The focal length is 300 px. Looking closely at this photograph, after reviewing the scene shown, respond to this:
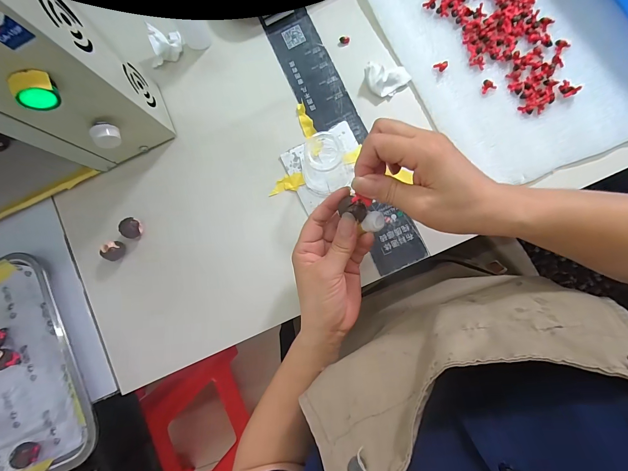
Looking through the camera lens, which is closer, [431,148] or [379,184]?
[431,148]

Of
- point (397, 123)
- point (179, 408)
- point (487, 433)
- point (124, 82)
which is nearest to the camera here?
point (487, 433)

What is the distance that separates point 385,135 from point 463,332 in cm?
15.4

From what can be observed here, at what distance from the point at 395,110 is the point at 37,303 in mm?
501

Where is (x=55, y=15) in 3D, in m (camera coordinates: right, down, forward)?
(-0.208, -0.178, 0.240)

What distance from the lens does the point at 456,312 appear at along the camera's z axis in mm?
241

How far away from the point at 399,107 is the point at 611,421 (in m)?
0.32

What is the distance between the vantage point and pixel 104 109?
30.2 centimetres

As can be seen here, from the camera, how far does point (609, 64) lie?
32.7 centimetres

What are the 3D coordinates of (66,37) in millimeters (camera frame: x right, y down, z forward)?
(-198, -159, 239)

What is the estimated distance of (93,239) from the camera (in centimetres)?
38.2

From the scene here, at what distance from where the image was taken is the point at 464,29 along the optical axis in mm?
345

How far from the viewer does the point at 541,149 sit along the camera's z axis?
32.7 cm

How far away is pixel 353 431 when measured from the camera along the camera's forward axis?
21.5 centimetres

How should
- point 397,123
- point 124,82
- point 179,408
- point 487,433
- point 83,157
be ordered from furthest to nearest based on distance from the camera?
point 179,408, point 83,157, point 124,82, point 397,123, point 487,433

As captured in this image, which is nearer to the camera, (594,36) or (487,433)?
(487,433)

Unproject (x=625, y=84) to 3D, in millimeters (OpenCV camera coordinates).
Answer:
(337, -164, 322)

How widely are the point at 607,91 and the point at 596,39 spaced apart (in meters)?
0.06

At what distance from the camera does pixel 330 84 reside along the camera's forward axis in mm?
366

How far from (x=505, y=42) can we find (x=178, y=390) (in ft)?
3.07

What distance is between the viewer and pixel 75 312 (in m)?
0.37

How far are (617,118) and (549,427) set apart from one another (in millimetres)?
338
